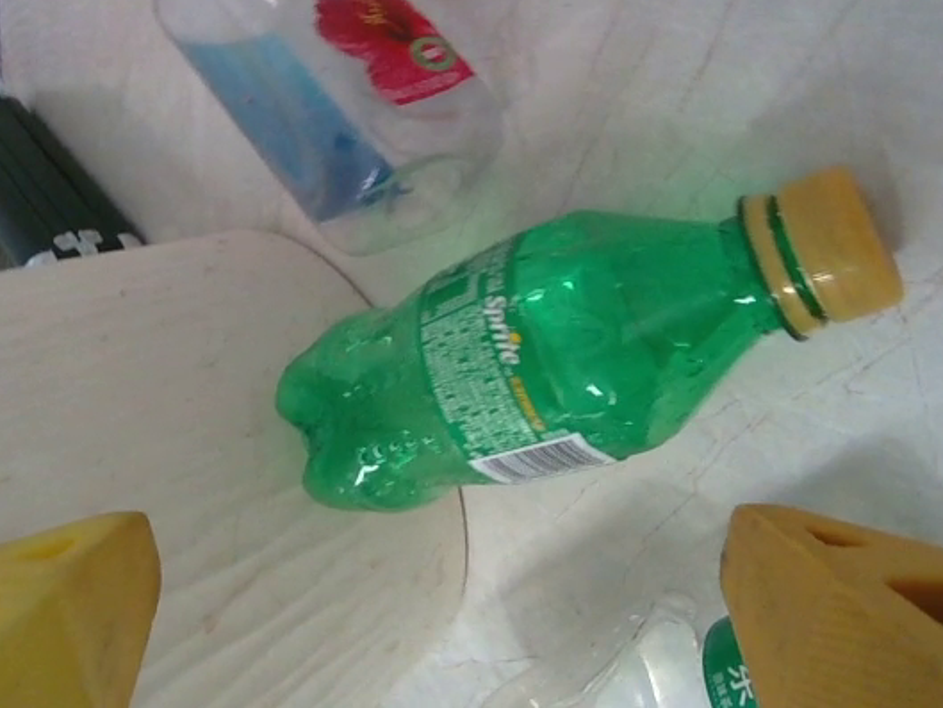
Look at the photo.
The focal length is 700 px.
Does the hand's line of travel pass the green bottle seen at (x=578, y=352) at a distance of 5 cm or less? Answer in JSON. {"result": true}
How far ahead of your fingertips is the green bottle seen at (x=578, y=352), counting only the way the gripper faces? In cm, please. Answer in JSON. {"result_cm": 5.9}
